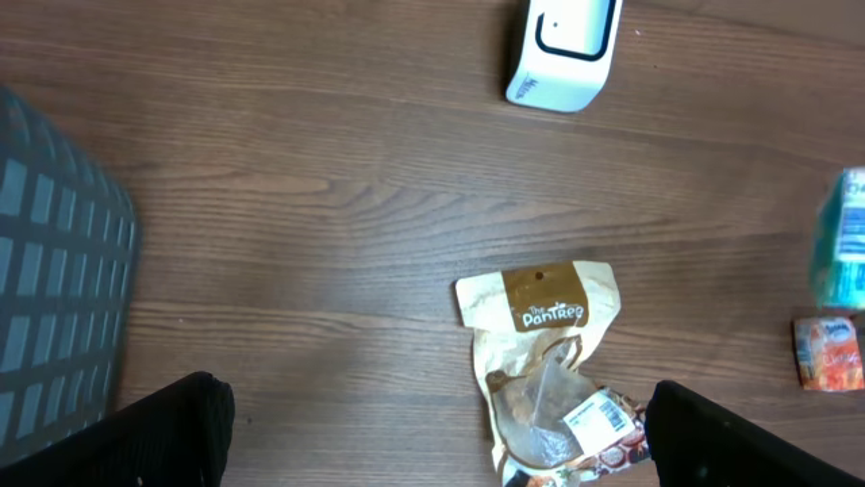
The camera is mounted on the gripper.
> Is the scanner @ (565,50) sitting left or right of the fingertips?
Right, as far as I can tell.
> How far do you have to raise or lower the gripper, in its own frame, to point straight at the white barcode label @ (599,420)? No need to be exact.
Move 22cm down.
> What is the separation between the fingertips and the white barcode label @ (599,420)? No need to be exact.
33cm away.
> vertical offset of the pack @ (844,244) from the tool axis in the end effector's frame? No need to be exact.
The gripper should go 4cm down.
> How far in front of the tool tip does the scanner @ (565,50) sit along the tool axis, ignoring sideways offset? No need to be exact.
38cm more.
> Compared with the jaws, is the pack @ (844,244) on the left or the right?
Right, no doubt.
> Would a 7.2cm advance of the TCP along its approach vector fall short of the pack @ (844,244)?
Yes.
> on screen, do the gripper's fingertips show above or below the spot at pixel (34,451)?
The gripper's fingertips appear above the spot at pixel (34,451) in the camera image.
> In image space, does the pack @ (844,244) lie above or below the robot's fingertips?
In the camera image, the pack @ (844,244) is above the robot's fingertips.
